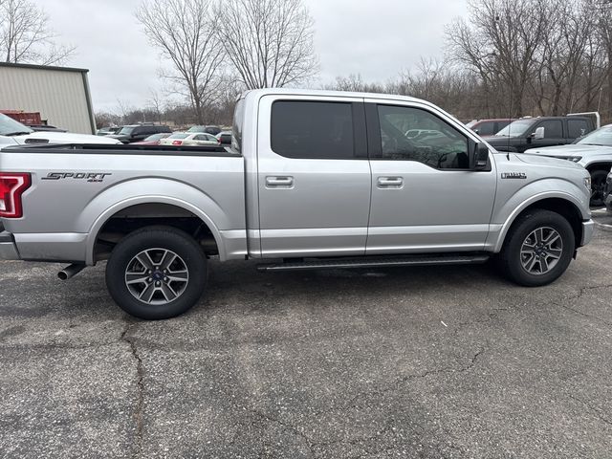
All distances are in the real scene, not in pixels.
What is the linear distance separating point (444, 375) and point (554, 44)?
30.0m

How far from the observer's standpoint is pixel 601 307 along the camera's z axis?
159 inches

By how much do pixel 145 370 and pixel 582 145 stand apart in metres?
9.46

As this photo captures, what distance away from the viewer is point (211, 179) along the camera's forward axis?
351cm

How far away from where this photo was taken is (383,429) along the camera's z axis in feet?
7.85

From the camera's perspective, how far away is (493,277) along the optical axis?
15.8ft

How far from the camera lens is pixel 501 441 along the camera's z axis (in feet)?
7.58

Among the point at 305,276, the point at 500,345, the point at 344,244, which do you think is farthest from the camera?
the point at 305,276

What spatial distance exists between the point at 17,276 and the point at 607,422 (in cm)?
567

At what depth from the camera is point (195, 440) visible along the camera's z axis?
230 centimetres

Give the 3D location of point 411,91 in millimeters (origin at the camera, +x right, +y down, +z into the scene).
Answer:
(9264, -12114, 36625)

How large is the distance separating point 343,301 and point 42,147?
2.98 meters

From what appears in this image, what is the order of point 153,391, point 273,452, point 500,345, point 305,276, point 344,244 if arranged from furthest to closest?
point 305,276 → point 344,244 → point 500,345 → point 153,391 → point 273,452

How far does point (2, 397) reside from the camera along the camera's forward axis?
8.64 feet

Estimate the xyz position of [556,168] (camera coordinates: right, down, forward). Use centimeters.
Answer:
(259, -63, 432)

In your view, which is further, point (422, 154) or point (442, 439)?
point (422, 154)

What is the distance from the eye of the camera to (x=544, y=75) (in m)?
27.7

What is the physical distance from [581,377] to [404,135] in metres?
2.41

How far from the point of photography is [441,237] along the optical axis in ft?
13.5

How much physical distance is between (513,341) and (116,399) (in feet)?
9.76

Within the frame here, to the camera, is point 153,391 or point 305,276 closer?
point 153,391

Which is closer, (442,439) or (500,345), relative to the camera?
(442,439)

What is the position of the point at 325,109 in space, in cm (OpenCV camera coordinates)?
(18, -110, 385)
